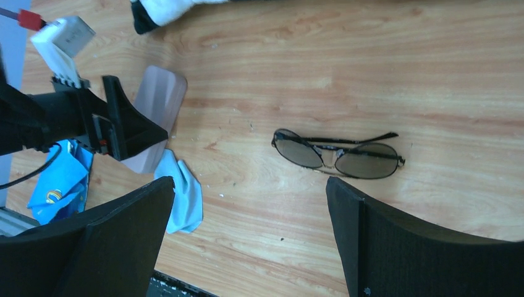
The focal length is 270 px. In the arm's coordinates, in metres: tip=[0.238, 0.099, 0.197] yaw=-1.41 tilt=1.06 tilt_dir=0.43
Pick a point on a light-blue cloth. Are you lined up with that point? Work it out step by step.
Light-blue cloth: at (186, 216)
Where the gripper would land if it went straight down: (321, 182)
Error right in the picture ~ -0.193 m
Error up in the picture ~ -0.048 m
Picture right, in the arm's axes = (cos(yaw), sin(yaw)) = (cos(-1.41), sin(-1.41)) = (0.160, -0.987)
Picture up, in the arm's axes = (-sin(yaw), cos(yaw)) = (0.987, 0.160)
Move = error right * picture right + error up * picture up = -0.193 * (0.160, -0.987) + (-0.048) * (0.987, 0.160) = (-0.078, 0.183) m
Goal = tip + move = (0.238, 0.099) + (-0.078, 0.183) = (0.160, 0.282) m
Distance to move = sqrt((-0.078)**2 + 0.183**2) = 0.199 m
Lined up (within 0.02 m)? 0.199 >= 0.02, so no
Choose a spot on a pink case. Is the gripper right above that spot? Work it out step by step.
Pink case: at (157, 103)
Where the gripper would land if it went straight down: (321, 182)
Error right in the picture ~ -0.240 m
Error up in the picture ~ 0.119 m
Picture right, in the arm's axes = (cos(yaw), sin(yaw)) = (cos(-1.41), sin(-1.41)) = (0.160, -0.987)
Picture up, in the arm's axes = (-sin(yaw), cos(yaw)) = (0.987, 0.160)
Move = error right * picture right + error up * picture up = -0.240 * (0.160, -0.987) + 0.119 * (0.987, 0.160) = (0.079, 0.256) m
Goal = tip + move = (0.238, 0.099) + (0.079, 0.256) = (0.317, 0.355) m
Distance to move = sqrt(0.079**2 + 0.256**2) = 0.268 m
Lined up (within 0.02 m)? 0.268 >= 0.02, so no
